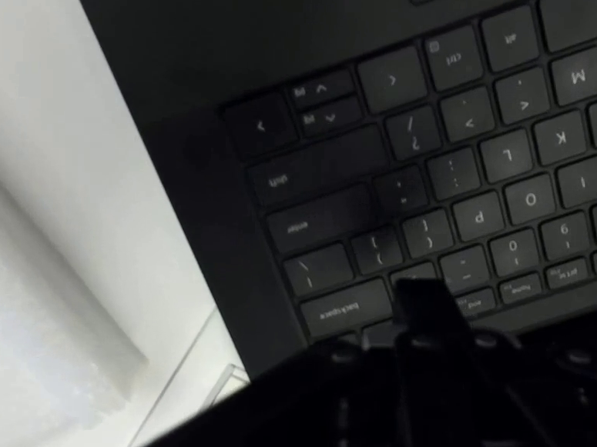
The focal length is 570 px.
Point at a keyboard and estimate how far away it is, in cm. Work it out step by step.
Location: (522, 155)
Edges: (501, 8), (585, 284)
Span in pixels = √((585 - 501)² + (284 - 8)²) = 288 px
Real span ≈ 10.4 cm
Distance = focal length × real span / span in pixels = 570 × 10.4 / 288 = 20.6 cm
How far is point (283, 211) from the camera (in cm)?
19.7
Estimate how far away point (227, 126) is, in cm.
18.7
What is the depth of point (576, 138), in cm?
19.4
